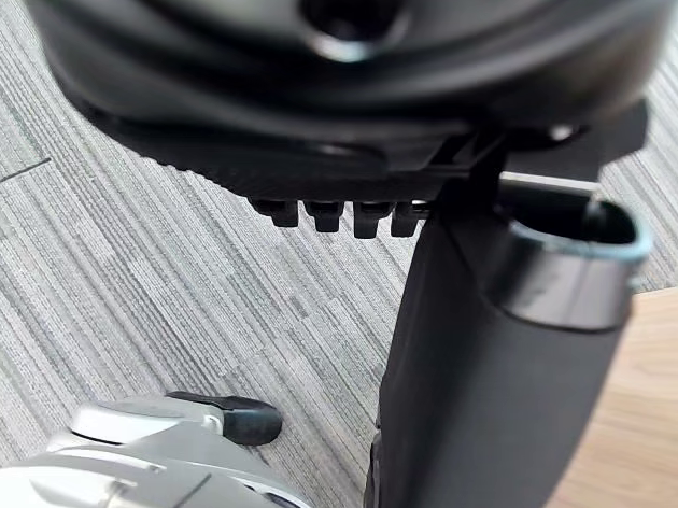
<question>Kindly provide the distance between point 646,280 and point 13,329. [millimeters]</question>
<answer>1355</answer>
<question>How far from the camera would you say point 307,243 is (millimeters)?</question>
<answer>632</answer>
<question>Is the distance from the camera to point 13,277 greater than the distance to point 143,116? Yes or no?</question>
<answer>Yes.</answer>
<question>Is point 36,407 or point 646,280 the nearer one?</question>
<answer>point 36,407</answer>
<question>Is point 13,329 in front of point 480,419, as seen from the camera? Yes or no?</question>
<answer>No.</answer>
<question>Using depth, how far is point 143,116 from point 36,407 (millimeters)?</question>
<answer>650</answer>
